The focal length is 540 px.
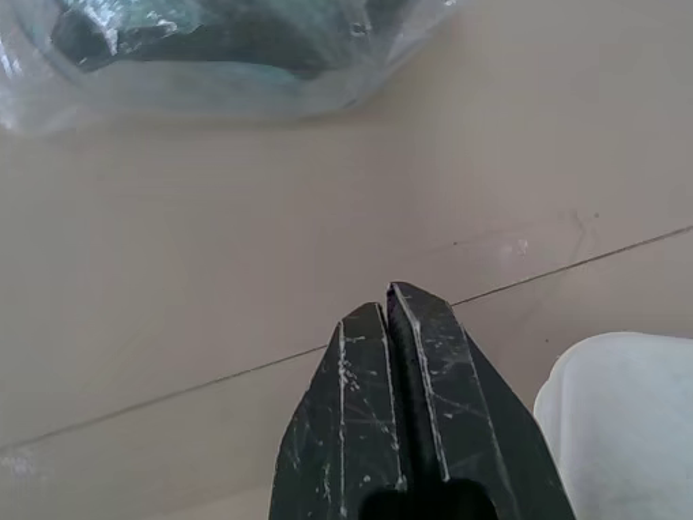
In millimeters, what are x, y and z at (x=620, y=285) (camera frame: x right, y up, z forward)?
(84, -8, 165)

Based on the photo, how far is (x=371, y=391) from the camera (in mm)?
67

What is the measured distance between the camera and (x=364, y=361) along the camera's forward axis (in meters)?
0.072

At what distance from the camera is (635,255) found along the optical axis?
172 millimetres

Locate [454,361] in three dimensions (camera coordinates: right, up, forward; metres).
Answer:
(0.014, -0.013, 0.071)

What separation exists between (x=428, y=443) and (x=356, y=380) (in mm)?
13

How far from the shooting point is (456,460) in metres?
0.059

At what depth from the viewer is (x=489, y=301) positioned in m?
0.171

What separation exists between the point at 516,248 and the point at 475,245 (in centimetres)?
1.3

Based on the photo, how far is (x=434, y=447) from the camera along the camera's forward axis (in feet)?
0.198

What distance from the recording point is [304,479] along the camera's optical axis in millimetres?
59

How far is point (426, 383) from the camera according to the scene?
6.7cm

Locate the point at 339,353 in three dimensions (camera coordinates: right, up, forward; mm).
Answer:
(-1, -13, 74)

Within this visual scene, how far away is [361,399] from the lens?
0.066 m
